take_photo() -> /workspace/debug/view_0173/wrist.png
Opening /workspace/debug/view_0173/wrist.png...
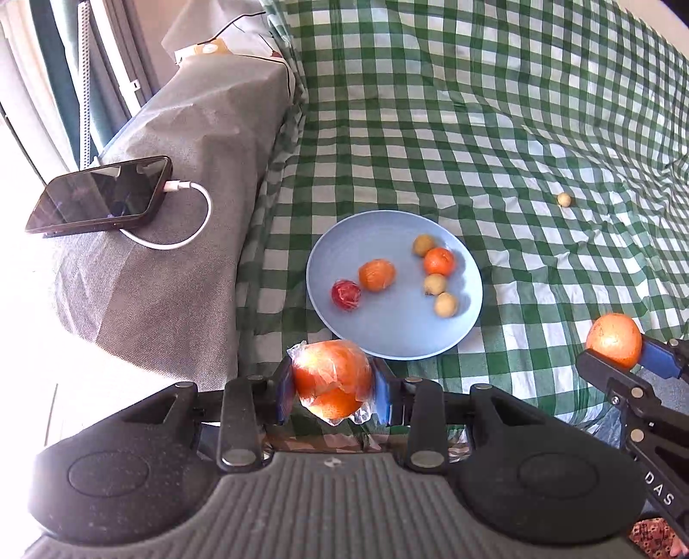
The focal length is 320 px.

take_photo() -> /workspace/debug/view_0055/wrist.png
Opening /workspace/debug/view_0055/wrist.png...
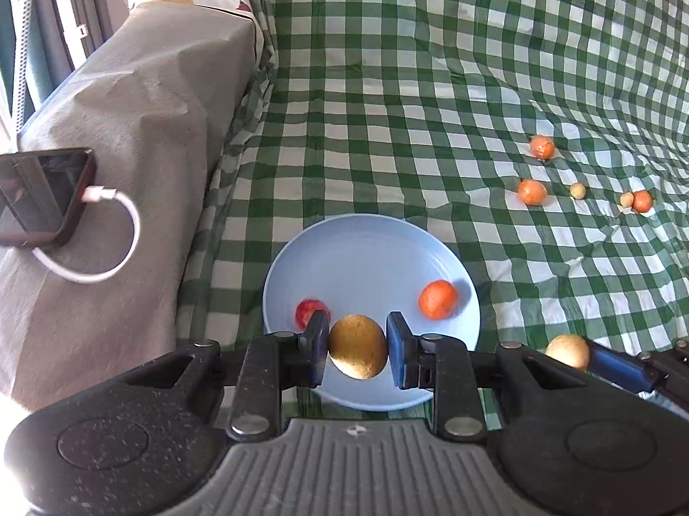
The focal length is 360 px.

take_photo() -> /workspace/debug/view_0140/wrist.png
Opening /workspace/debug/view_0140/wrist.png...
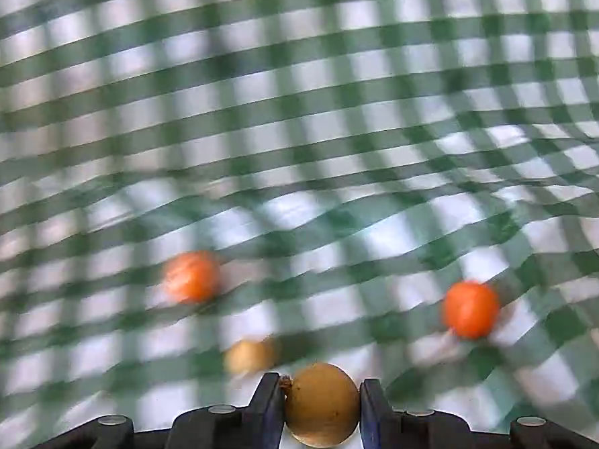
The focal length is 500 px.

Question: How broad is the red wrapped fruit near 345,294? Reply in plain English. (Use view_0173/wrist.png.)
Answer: Roughly 0.031 m.

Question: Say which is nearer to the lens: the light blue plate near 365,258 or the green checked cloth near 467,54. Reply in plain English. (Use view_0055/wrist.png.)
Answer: the light blue plate

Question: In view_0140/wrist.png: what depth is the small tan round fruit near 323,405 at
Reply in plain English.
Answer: 0.124 m or so.

